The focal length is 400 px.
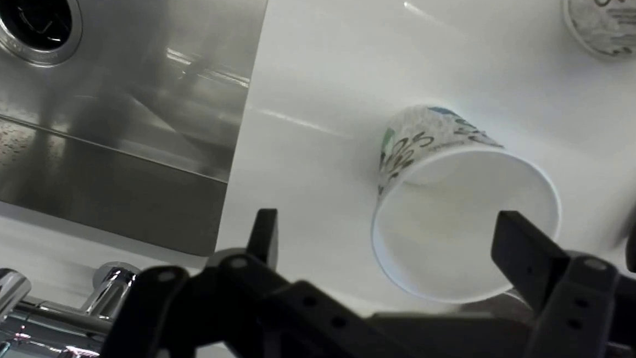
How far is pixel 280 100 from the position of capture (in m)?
0.285

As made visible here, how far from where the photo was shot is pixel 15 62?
1.542 feet

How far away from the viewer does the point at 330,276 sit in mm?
356

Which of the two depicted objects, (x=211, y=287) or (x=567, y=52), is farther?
(x=567, y=52)

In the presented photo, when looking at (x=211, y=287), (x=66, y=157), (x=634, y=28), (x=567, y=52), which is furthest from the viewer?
(x=66, y=157)

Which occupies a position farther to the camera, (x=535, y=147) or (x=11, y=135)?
(x=11, y=135)

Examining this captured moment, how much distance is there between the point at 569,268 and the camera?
0.376 ft

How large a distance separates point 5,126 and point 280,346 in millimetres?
552

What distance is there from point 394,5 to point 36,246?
36.9 cm

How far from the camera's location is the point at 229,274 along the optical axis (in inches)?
4.29

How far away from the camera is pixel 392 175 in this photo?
7.89 inches

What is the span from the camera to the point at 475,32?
0.851 ft

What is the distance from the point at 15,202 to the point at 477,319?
1.405 ft

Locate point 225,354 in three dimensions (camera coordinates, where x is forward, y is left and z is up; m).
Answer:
(0.400, 0.093, -0.177)

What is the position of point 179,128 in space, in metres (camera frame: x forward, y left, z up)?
(0.489, 0.170, 0.061)

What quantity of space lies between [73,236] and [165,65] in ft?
0.698

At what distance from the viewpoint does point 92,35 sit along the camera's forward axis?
1.474 feet

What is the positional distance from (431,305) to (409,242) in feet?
0.455

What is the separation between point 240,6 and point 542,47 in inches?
11.65

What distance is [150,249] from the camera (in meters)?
0.373

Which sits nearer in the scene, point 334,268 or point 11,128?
point 334,268

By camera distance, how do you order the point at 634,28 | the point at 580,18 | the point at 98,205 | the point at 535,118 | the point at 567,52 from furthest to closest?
the point at 98,205 → the point at 535,118 → the point at 567,52 → the point at 580,18 → the point at 634,28

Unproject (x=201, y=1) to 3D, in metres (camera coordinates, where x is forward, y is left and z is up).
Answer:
(0.425, 0.123, 0.188)
